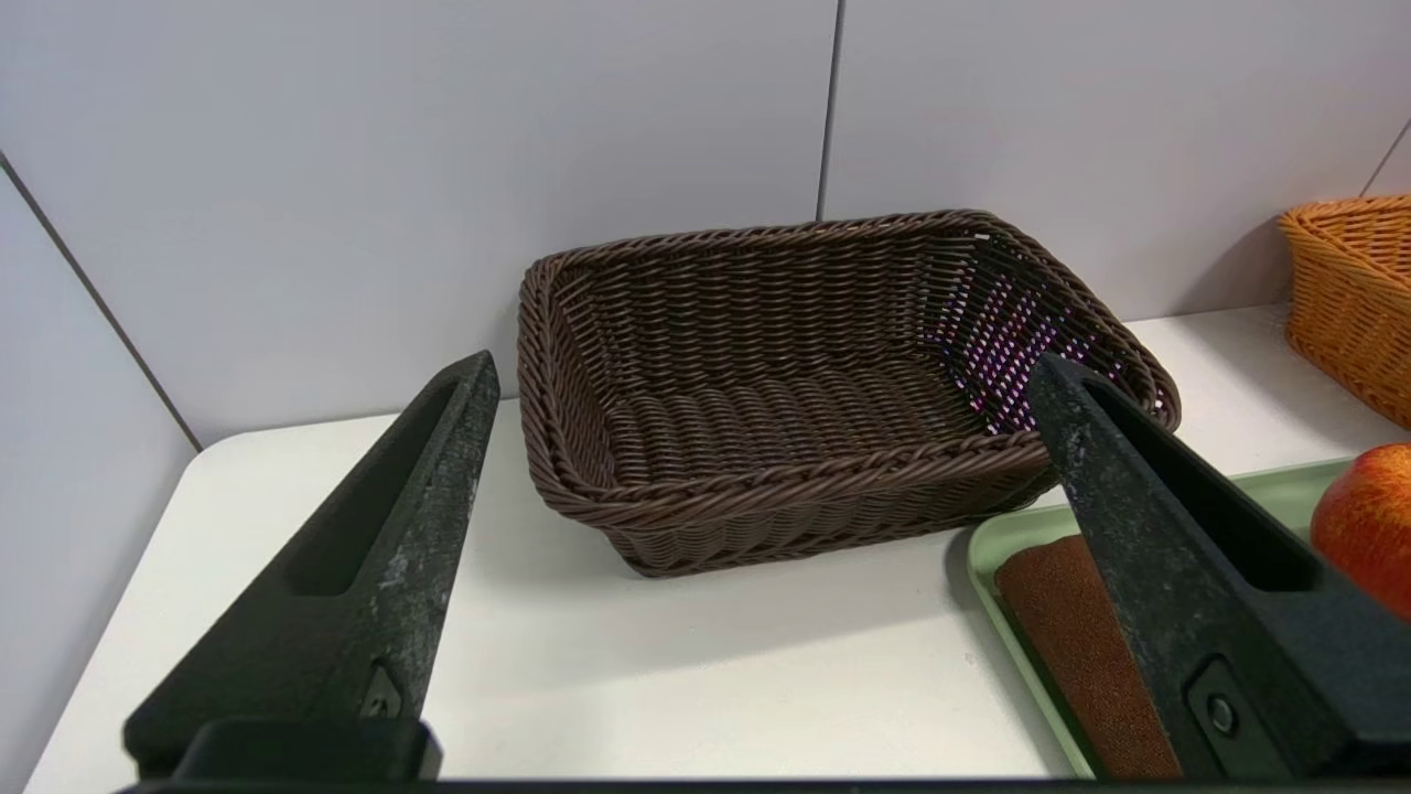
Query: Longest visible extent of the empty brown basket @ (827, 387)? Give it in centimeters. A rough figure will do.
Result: 30 cm
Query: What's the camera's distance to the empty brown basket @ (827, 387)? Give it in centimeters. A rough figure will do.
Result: 47 cm
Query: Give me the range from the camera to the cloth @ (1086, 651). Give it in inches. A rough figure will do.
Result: 11 in
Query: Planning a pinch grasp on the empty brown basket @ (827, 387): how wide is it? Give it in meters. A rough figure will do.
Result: 0.19 m
